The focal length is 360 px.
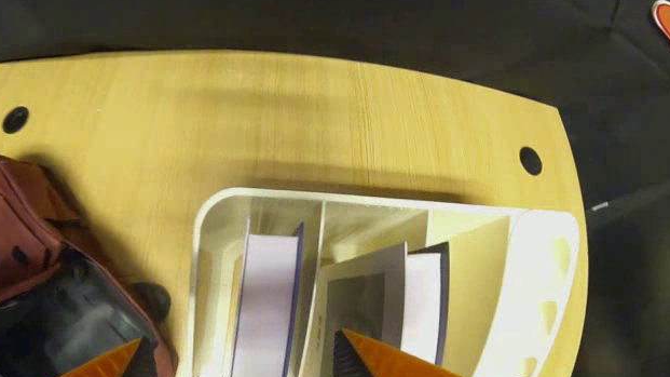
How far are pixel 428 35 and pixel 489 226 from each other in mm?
275

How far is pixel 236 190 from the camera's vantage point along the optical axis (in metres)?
0.225

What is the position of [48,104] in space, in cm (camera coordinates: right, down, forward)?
(-45.1, -16.8, 40.3)

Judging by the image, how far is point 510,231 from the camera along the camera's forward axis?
0.301m

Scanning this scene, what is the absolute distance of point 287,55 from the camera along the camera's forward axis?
506 millimetres

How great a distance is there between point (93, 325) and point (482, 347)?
41.8cm

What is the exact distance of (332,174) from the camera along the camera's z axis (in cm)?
45.5

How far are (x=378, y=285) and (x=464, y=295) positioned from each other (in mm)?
163

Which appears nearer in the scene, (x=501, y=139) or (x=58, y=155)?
(x=58, y=155)

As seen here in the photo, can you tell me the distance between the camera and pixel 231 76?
1.558ft

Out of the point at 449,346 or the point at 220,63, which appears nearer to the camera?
the point at 449,346

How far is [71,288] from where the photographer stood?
29.6 cm

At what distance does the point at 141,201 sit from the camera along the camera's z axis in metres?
0.390

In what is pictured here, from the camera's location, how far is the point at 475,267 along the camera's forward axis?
318mm

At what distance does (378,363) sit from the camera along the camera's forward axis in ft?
0.390

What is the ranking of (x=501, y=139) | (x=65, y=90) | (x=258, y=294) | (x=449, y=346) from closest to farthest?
(x=258, y=294), (x=449, y=346), (x=65, y=90), (x=501, y=139)

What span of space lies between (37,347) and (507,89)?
0.842 metres

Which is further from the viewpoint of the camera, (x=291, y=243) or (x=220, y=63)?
(x=220, y=63)

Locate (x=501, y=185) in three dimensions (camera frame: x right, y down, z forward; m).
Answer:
(0.277, -0.008, 0.520)

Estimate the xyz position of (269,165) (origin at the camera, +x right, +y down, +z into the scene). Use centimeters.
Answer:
(-8.4, -3.3, 43.9)

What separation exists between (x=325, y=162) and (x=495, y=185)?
0.931ft

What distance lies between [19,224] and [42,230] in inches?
1.37

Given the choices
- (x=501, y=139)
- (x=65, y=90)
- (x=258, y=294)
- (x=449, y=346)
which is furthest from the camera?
(x=501, y=139)
